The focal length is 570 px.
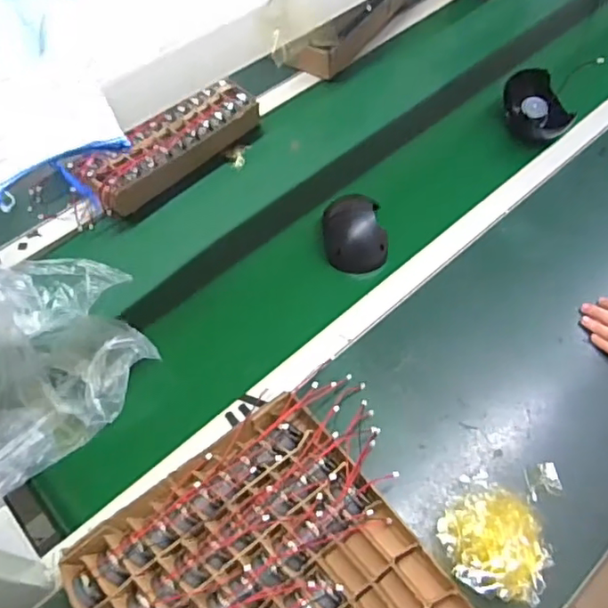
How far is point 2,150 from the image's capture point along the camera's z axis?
12.15 inches

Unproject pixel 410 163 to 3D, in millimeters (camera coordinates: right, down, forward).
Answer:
(187, -242, 987)

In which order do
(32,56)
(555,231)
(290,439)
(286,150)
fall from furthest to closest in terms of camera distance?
(286,150) > (555,231) > (290,439) > (32,56)

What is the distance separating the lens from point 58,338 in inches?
30.35

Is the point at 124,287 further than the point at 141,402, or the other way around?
the point at 124,287

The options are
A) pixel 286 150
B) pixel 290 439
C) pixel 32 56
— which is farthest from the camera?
pixel 286 150

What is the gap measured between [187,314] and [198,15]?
1.782 ft

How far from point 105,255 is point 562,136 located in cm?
79.0

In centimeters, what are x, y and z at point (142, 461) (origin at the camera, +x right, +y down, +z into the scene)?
(-22.0, 21.8, 80.2)

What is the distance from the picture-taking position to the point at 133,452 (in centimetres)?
79.3

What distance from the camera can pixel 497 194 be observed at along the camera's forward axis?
3.076ft

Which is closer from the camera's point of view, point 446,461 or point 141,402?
point 446,461

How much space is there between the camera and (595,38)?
1728 mm

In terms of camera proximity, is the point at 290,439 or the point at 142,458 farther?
the point at 142,458

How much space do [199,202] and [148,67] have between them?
25.25 inches

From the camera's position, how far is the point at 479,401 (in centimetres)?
74.4

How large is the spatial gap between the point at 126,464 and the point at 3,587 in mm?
221

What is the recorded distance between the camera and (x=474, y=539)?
1.901 ft

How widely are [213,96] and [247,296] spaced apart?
1.224 feet

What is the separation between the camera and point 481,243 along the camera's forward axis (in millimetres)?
842

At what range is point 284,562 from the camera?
1.995 ft

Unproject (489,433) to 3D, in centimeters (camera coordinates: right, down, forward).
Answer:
(23.9, 16.7, 72.1)

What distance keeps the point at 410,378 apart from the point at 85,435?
17.18 inches
